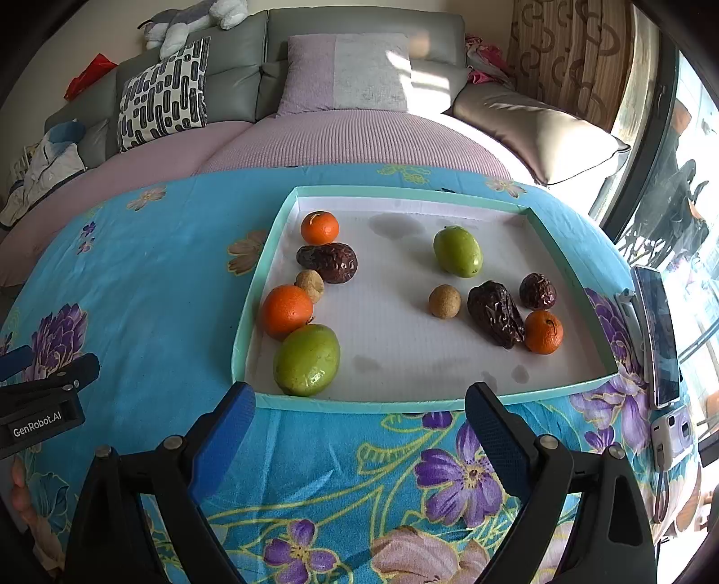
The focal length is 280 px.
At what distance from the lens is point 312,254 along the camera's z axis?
222mm

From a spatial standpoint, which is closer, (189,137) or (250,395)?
(250,395)

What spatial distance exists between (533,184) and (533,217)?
289 mm

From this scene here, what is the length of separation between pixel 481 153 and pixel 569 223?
250 mm

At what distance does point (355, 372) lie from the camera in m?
0.185

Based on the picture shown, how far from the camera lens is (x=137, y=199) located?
34.8 centimetres

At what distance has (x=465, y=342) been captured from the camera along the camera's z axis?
0.659ft

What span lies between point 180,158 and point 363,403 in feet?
2.279

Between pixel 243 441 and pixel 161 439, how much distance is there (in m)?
0.067

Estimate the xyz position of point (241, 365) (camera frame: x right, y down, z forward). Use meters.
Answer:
(-0.075, 0.036, 0.164)

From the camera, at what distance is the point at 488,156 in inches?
18.49

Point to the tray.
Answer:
[252,315]

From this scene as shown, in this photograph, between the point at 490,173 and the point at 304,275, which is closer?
the point at 304,275

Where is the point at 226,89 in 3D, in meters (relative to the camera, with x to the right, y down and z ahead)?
(-0.473, -0.792, 0.668)

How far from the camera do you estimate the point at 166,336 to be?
194 mm

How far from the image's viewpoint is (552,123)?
41.5cm

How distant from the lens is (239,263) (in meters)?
0.253

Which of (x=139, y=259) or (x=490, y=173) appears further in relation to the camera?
(x=490, y=173)
